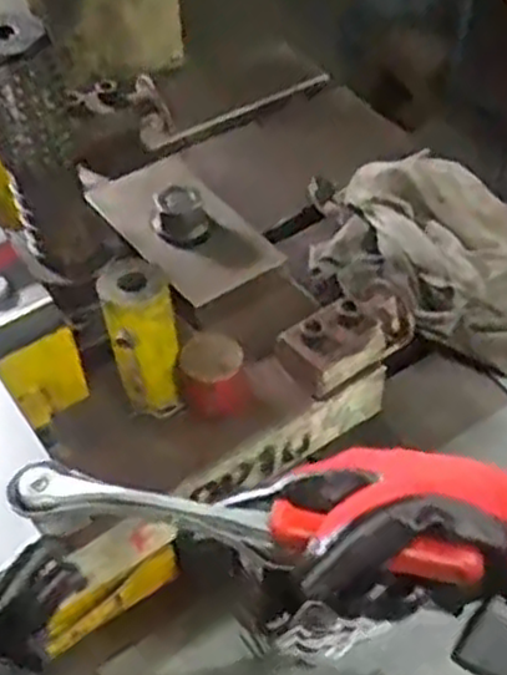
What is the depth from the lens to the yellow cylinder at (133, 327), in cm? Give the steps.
Edge pixels: (124, 258), (164, 417)
Physical size parallel to the image plane ≈ 10.2 cm
Apparent size = √((164 − 124)² + (417 − 258)²) = 164 px
Focal length ≈ 860 px
Distance = focal length × physical size ÷ apparent size = 860 × 10.2 ÷ 164 = 53.5 cm
